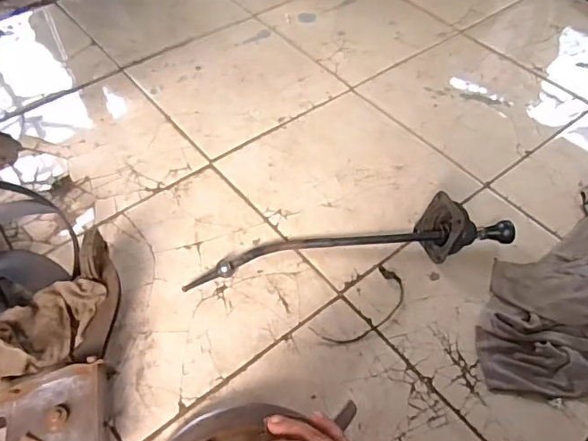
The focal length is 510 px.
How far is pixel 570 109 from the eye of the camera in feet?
3.788

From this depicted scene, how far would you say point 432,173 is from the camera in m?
1.044

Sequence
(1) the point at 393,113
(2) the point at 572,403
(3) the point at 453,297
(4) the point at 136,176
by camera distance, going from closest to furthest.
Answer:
1. (2) the point at 572,403
2. (3) the point at 453,297
3. (4) the point at 136,176
4. (1) the point at 393,113

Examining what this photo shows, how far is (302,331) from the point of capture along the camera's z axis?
0.831m

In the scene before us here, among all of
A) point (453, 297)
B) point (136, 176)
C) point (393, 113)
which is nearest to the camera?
point (453, 297)

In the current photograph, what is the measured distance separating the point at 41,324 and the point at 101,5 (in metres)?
0.960

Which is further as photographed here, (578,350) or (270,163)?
(270,163)

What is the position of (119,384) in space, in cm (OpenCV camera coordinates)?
(-26.4, 24.7, 77.5)

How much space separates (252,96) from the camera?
3.822 feet

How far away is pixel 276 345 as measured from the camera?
0.819 meters

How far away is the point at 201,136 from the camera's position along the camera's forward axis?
43.03 inches

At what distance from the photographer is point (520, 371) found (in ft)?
2.586

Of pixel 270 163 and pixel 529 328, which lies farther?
pixel 270 163

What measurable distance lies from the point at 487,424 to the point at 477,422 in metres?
0.014

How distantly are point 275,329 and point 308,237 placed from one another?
19.1 cm

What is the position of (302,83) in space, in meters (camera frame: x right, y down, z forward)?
(0.021, -0.322, 1.200)

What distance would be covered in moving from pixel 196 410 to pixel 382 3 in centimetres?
115.0

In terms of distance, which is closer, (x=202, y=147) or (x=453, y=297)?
(x=453, y=297)

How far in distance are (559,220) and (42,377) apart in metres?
0.916

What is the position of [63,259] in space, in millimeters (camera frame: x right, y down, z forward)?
(-404, 68, 903)

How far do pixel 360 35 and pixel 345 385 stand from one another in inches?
35.78

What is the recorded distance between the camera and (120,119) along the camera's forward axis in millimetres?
1116

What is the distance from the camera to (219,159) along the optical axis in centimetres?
106.1
